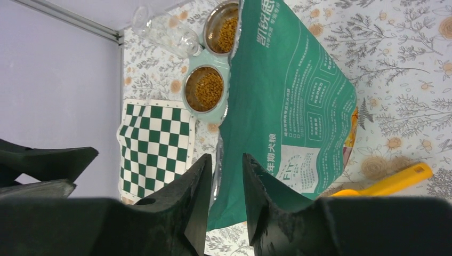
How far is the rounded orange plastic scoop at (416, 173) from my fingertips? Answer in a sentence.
From the fingertips, the distance to the rounded orange plastic scoop at (416, 173) comes to 38.3cm.
